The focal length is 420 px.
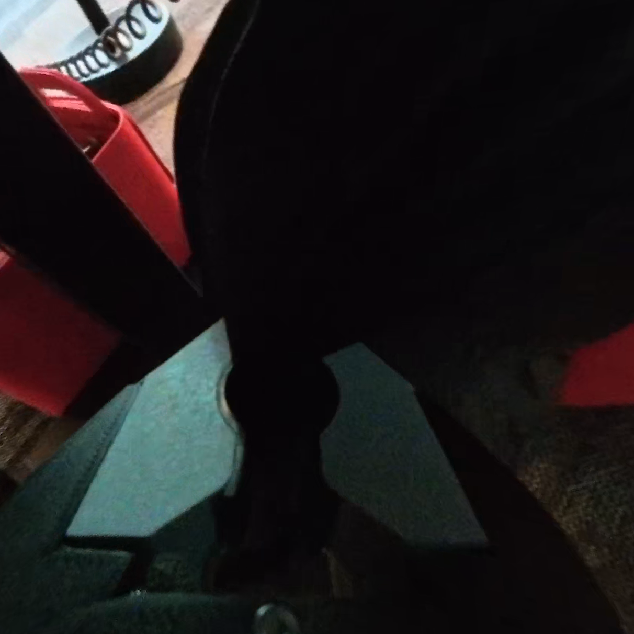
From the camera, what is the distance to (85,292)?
0.304 m

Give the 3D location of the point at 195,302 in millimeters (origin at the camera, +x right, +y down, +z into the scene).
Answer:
(-112, -12, 370)

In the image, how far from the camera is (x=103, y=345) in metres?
0.664

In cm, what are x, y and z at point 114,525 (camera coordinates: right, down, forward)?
(-3.2, 3.3, 6.1)

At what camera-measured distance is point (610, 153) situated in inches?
3.82

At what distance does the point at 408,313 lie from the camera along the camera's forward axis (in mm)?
114

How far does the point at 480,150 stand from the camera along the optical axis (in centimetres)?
9.3

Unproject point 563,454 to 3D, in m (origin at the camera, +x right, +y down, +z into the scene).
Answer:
(0.278, 0.161, 0.505)

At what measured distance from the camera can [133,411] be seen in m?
0.083

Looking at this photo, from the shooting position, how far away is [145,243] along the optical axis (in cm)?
32.2

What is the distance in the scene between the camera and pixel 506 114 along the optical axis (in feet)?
0.296

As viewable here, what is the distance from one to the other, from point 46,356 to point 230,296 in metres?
0.617

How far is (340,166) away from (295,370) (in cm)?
5.1

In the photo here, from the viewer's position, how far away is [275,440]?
0.119m
